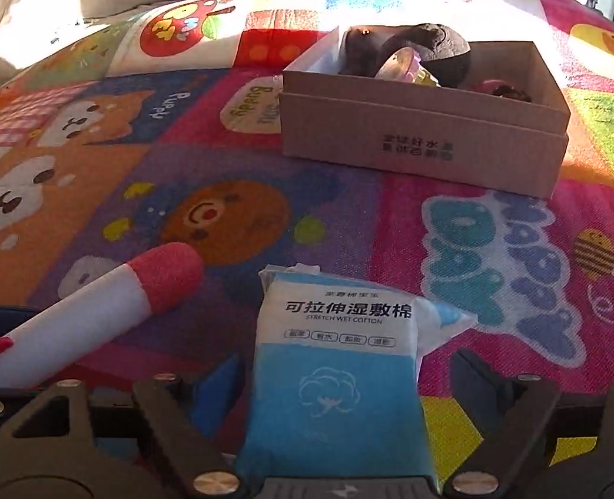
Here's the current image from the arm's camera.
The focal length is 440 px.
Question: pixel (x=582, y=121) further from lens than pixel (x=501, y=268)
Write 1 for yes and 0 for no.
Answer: 1

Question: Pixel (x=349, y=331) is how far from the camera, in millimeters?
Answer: ~120mm

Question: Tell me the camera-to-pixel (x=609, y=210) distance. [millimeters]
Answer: ~263mm

